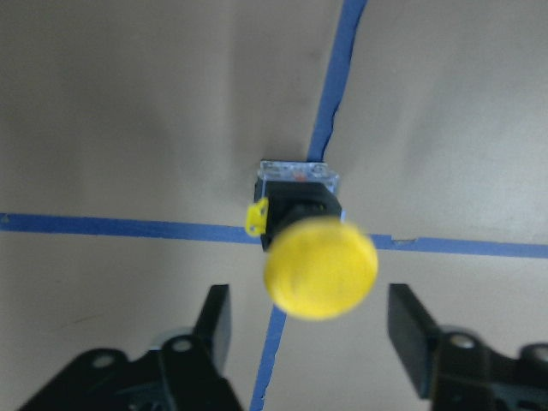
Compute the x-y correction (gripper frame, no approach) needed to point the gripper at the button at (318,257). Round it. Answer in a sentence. Shift 0 centimeters to the right and 3 centimeters up.
